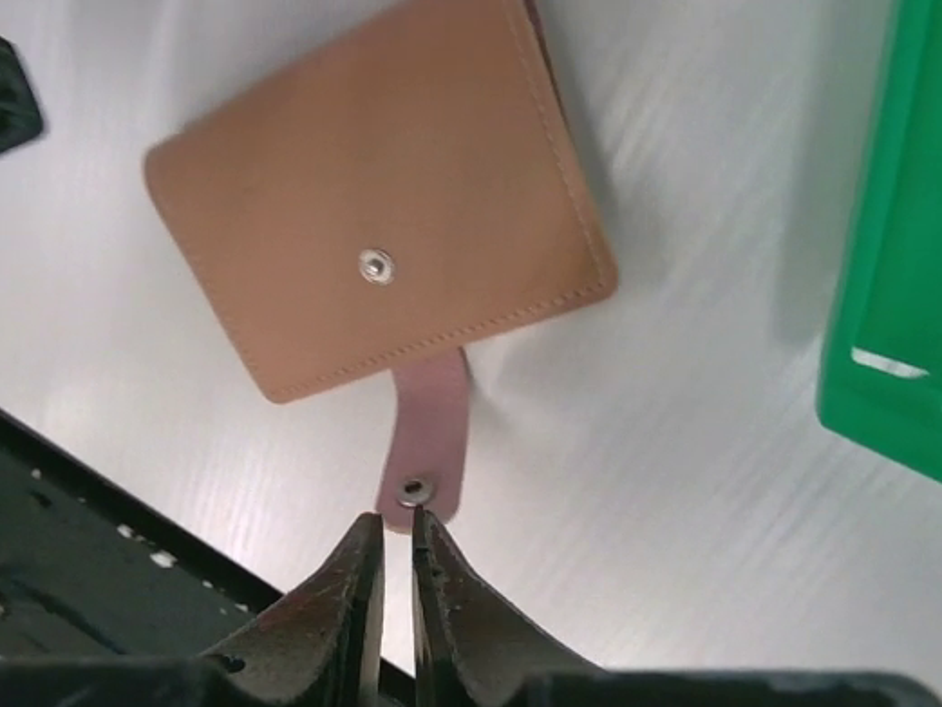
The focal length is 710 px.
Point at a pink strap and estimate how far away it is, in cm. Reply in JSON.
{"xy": [429, 440], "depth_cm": 19.8}
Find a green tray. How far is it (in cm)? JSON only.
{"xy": [908, 367], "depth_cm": 11.7}
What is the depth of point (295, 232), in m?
0.17
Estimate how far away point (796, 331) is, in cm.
15.8
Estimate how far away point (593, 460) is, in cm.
18.7
